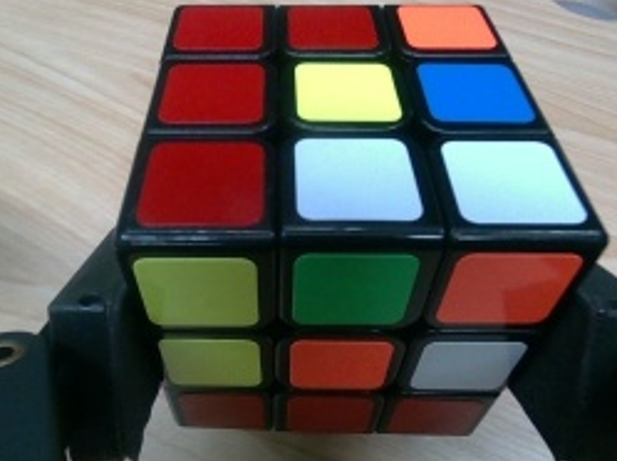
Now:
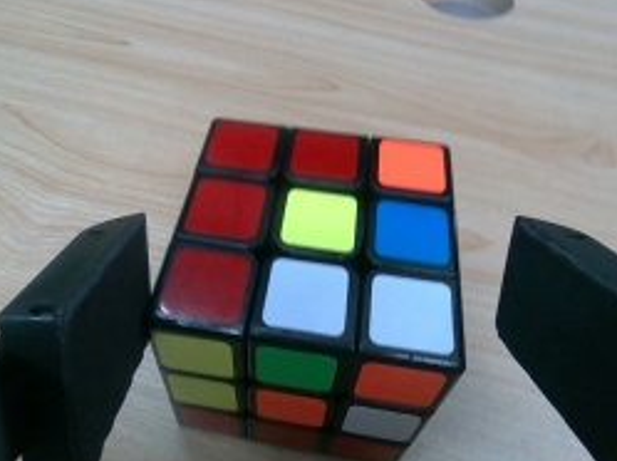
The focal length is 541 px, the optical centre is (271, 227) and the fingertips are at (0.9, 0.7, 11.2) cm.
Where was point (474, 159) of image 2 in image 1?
[615, 165]
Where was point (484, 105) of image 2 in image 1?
out of view
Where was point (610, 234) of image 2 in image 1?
out of view
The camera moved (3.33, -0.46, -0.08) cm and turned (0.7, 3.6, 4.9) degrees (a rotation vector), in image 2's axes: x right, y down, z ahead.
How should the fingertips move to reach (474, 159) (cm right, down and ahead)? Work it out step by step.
In image 1: (615, 165)
Lens distortion: small
Without the rotation = (615, 165) rotated by (-0.7, -3.6, -4.9) degrees = (563, 147)
Disparity in x = 563 - 474 = 89 px
Pixels from centre = 563 - 271 = 292 px
Depth = (focal length × move right - pixels from centre × move ahead) / disparity = (541 × 3.33 - 292 × (-0.08)) / 89 = (1801.53 - (-23.36)) / 89 = 1824.89 / 89 = 20.5 cm
Right of the camera = (x - centre x) × depth / focal length = (474 - 271) × 20.5 / 541 = 7.7 cm
Down from the camera = (y - centre y) × depth / focal length = (159 - 227) × 20.5 / 541 = -2.6 cm
From the fingertips = (right, down, depth) - fingertips = (7.7, -2.6, 20.5) - (0.9, 0.7, 11.2) = (6.8, -3.3, 9.3) cm
Would closing now pinch that exact spot? no
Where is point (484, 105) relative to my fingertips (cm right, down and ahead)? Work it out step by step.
In image 1: out of view, so can't triangulate
Depth ≈ 22.1 cm
Right of the camera = (x - centre x) × depth / focal length = (484 - 271) × 22.1 / 541 = 8.7 cm
Down from the camera = (y - centre y) × depth / focal length = (105 - 227) × 22.1 / 541 = -5.0 cm
From the fingertips = (right, down, depth) - fingertips = (8.7, -5.0, 22.1) - (0.9, 0.7, 11.2) = (7.8, -5.7, 10.9) cm
Would closing now pinch that exact spot? no
